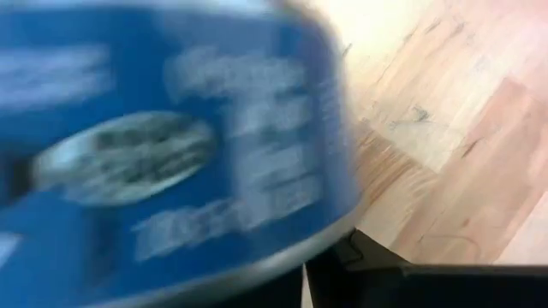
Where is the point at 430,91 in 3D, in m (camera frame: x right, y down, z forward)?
(0.060, -0.025, 0.107)

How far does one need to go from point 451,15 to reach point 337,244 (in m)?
0.098

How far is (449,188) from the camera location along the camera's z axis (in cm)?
11.1

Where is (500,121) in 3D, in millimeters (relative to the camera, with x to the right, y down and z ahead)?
(89, -14, 109)

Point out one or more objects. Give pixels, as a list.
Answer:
- blue-labelled metal can (163,145)

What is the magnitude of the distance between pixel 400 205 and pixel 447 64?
2.27 inches

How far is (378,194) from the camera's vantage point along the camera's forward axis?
0.110 m

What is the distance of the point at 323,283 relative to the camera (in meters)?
0.072

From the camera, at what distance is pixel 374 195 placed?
0.110m

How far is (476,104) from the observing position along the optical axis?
108mm

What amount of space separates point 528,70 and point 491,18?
0.084ft

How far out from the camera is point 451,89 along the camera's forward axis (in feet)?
0.351

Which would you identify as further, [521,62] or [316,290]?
[521,62]

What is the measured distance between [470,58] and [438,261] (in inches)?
3.24

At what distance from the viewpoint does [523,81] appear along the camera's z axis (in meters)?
0.108

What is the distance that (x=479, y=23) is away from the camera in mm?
105

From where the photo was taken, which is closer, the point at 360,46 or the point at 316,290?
the point at 316,290

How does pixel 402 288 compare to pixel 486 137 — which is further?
pixel 486 137
